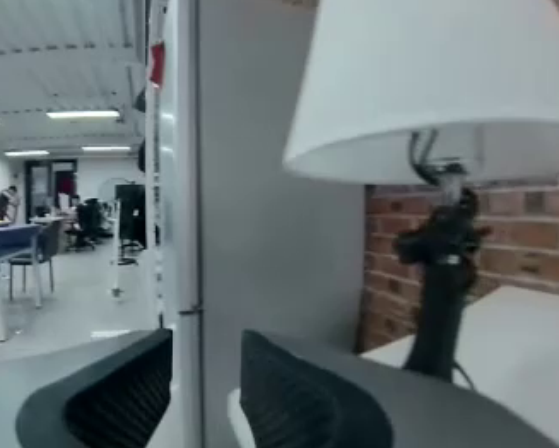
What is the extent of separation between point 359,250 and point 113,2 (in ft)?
9.29

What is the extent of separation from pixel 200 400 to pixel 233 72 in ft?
2.67

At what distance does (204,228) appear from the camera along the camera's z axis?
21.22 inches

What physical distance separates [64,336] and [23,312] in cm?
68.5

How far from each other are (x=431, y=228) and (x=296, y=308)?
542mm

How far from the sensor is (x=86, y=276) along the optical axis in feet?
8.94

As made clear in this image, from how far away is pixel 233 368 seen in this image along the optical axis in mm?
597

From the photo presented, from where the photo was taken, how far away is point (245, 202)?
583 mm

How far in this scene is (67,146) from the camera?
3.25m

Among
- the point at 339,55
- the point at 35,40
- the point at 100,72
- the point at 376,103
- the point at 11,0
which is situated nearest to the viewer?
the point at 376,103

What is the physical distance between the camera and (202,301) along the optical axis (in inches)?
21.58

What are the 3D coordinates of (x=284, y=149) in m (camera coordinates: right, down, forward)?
(0.017, -0.181, 0.629)

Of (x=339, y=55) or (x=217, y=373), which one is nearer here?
(x=339, y=55)

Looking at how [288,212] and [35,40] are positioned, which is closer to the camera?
[288,212]

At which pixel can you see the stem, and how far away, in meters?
(440, 282), 0.176 meters

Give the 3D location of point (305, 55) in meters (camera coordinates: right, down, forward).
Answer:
(0.091, -0.459, 0.652)

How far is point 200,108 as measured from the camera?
51.8 cm

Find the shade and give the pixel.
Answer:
[448, 50]

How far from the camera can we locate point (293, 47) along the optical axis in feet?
2.08
